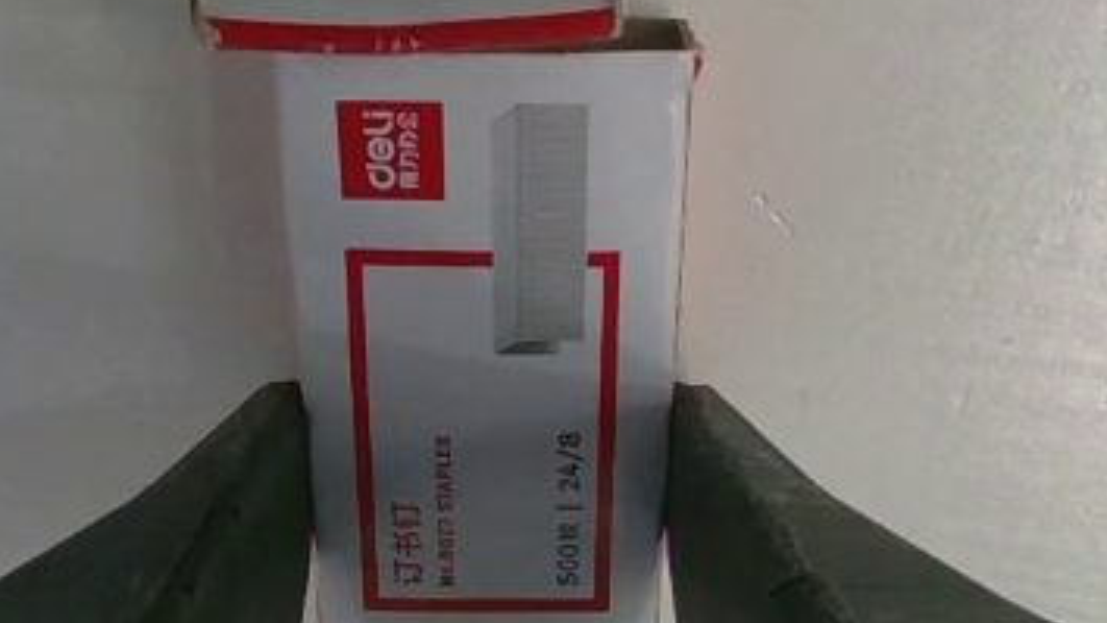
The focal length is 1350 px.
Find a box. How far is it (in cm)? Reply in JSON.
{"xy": [480, 164], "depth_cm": 12.5}
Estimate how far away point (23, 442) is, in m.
0.157
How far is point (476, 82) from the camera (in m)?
0.121
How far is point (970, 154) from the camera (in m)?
0.139
